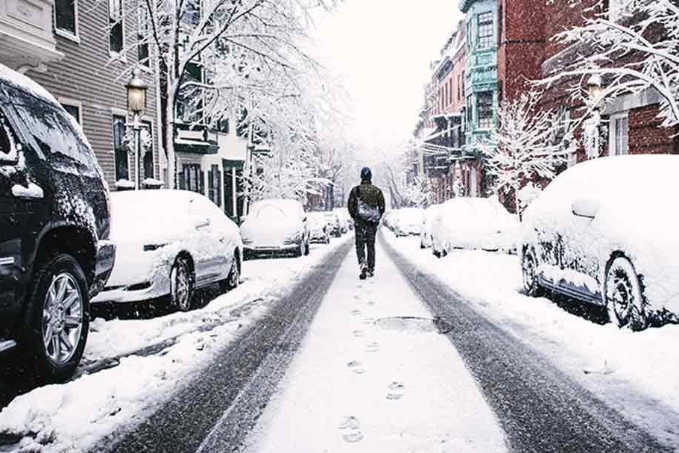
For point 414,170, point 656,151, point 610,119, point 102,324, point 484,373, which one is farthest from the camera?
point 414,170

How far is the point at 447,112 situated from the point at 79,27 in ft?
112

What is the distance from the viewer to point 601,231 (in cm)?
582

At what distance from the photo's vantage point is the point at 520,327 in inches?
238

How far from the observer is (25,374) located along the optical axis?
421cm

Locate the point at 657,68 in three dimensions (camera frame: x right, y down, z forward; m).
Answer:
(5.17, -2.57, 9.34)

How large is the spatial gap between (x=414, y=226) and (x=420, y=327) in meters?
24.0

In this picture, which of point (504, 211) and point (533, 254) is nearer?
point (533, 254)

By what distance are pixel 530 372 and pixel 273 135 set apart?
1457 cm

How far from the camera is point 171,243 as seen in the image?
703cm

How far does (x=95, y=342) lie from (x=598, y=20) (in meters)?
8.16

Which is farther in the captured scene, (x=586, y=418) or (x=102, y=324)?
(x=102, y=324)

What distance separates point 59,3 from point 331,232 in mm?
21115

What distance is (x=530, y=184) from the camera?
21081 mm

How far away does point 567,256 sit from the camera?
263 inches

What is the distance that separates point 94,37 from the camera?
51.0 feet

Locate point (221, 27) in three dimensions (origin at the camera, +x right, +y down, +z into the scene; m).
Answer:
(-2.81, -4.76, 14.26)

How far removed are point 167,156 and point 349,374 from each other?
1089 cm

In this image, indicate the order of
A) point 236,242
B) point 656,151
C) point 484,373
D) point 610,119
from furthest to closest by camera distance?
1. point 610,119
2. point 656,151
3. point 236,242
4. point 484,373

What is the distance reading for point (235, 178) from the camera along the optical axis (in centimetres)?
3226

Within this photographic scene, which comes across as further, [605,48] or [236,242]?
[605,48]

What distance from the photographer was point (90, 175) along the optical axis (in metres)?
5.17

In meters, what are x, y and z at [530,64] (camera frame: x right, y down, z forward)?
(9.05, -7.67, 27.52)
